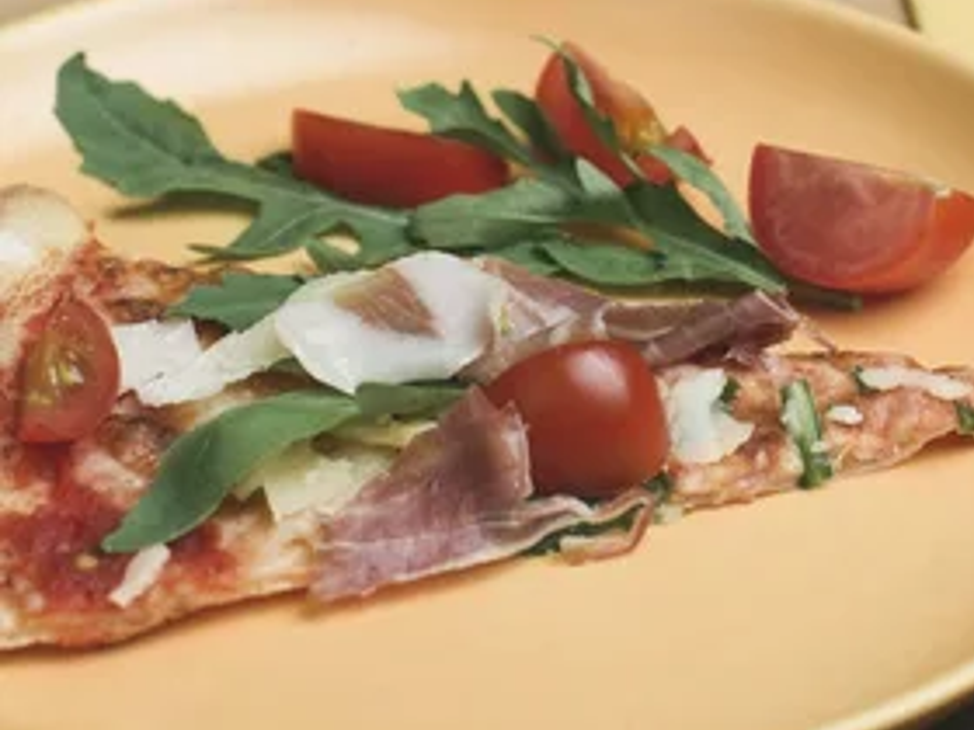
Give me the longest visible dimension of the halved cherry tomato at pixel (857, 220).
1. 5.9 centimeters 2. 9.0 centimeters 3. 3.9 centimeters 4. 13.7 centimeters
3.
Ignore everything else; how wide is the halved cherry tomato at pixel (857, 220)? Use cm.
2.2 centimeters.
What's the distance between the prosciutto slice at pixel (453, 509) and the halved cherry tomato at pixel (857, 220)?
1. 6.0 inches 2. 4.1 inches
2.
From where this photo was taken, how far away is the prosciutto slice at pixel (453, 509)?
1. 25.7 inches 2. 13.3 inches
1.
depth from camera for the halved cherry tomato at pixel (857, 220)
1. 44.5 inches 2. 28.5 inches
2.
